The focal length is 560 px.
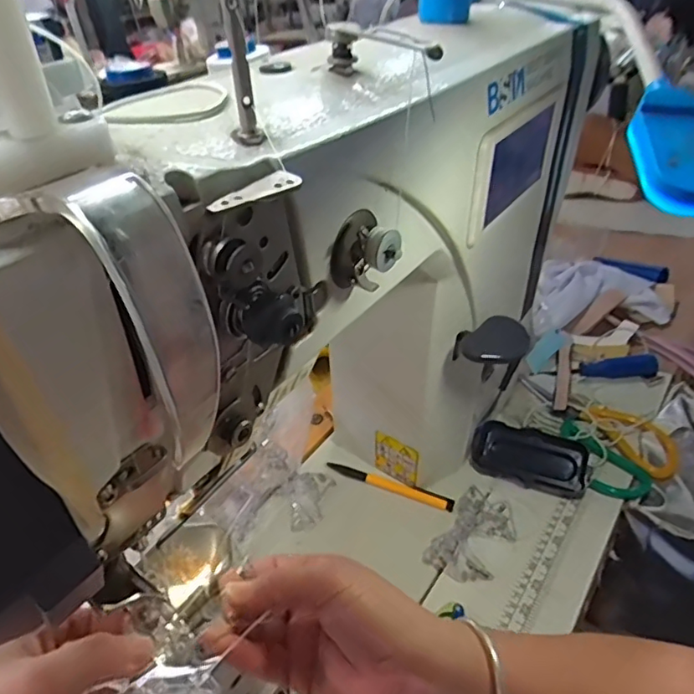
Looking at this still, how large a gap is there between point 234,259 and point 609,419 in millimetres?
530

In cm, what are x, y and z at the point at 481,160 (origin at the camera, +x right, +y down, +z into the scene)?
(8.4, -11.7, 34.5)

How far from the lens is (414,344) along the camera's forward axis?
1.576 ft

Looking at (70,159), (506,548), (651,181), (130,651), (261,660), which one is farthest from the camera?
(506,548)

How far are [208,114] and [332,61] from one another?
3.39 inches

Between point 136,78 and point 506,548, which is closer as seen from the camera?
point 136,78

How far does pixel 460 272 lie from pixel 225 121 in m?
0.225

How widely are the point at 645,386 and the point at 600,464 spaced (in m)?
0.136

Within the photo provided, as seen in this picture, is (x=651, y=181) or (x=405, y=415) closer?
(x=651, y=181)

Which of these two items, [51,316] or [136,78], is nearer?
[51,316]

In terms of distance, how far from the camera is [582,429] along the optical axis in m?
0.606

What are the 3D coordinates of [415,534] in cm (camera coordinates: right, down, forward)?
(8.4, 22.7, 69.9)

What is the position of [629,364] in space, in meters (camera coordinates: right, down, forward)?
(0.338, 0.020, 0.673)

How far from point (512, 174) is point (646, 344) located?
1.360 feet

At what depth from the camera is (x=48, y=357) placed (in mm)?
175

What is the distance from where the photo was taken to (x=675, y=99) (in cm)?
22.5

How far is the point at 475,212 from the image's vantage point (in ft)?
1.208

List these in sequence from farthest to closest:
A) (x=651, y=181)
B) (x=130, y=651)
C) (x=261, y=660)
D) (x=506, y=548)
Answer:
(x=506, y=548) → (x=261, y=660) → (x=130, y=651) → (x=651, y=181)

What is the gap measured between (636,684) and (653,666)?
1.9 centimetres

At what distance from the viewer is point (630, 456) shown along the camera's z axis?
0.573 metres

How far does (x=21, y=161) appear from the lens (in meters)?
0.154

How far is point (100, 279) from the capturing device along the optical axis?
0.588 feet

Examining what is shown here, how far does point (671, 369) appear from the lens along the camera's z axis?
2.206 ft
